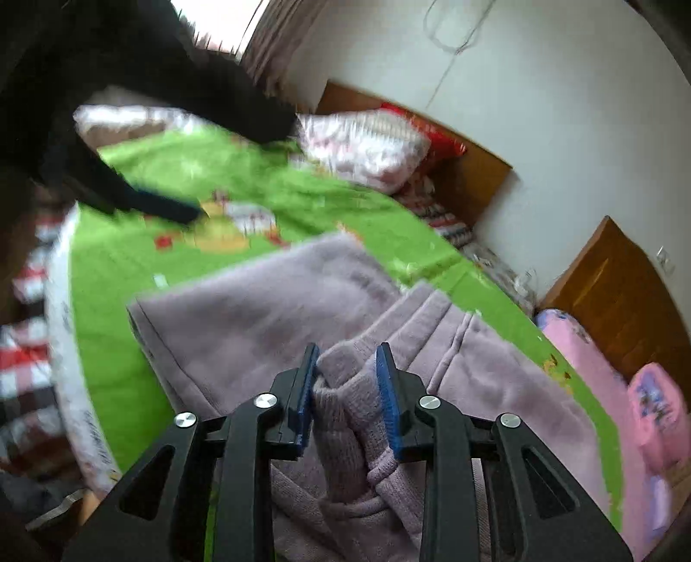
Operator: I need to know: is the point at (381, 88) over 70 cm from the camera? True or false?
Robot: true
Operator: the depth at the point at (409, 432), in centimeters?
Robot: 6.6
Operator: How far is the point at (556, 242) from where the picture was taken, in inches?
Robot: 46.5
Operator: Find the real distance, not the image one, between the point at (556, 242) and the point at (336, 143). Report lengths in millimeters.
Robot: 1346
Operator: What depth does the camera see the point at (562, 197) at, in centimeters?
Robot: 108.0
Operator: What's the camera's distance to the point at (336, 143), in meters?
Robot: 1.202
